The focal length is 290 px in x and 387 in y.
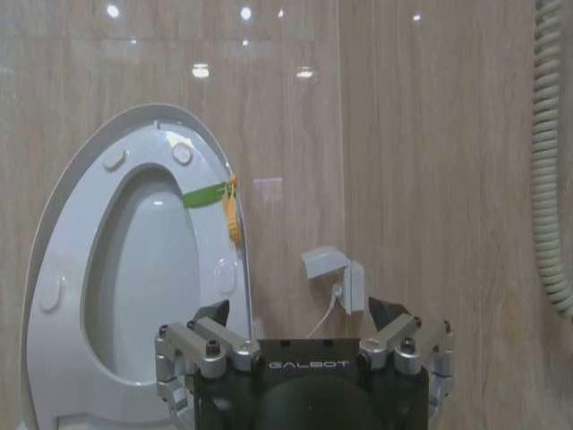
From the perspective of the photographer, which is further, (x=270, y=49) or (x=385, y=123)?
(x=270, y=49)

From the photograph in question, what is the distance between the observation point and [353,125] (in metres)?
0.847

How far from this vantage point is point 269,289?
0.854 meters

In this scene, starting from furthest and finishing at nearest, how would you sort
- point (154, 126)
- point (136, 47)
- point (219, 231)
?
point (136, 47) > point (154, 126) > point (219, 231)

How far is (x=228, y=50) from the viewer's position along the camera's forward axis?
872mm

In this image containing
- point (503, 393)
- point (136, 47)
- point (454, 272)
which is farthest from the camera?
point (136, 47)

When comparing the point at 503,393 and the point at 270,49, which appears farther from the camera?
the point at 270,49

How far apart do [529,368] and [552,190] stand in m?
0.147

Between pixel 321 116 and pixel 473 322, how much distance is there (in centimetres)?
62.8

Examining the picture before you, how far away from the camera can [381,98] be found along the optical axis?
0.662 meters

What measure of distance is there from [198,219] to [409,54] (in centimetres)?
45.9

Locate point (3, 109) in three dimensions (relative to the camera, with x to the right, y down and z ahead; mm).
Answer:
(-781, -227, 785)

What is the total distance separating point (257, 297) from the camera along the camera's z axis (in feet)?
2.788

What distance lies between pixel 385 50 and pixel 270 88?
36.5 centimetres

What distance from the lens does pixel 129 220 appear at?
58.2 cm

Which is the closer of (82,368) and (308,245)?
(82,368)

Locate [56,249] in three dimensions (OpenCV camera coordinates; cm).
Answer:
(-41.6, 3.9, 51.3)

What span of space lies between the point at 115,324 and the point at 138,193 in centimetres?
19.5

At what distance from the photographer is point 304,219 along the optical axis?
0.873 m

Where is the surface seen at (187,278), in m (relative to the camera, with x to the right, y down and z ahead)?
(-0.203, 0.087, 0.578)

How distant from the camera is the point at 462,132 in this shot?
40.6 cm

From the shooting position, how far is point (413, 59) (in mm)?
527

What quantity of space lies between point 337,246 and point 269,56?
48.2 centimetres
